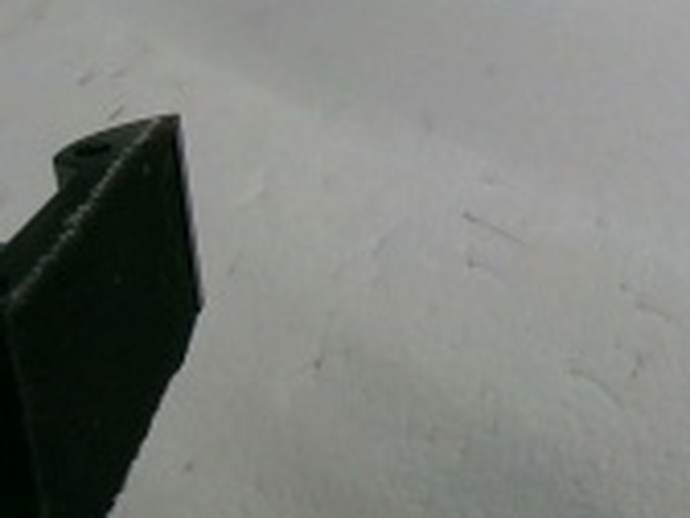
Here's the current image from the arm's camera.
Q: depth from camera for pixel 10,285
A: 7.6cm
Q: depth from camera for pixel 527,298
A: 16.7cm
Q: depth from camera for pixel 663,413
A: 15.2cm
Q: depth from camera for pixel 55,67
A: 21.6cm
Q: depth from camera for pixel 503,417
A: 15.5cm
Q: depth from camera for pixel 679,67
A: 19.7cm
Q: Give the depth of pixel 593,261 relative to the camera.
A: 17.0cm
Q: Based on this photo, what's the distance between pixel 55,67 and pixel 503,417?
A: 13.5cm
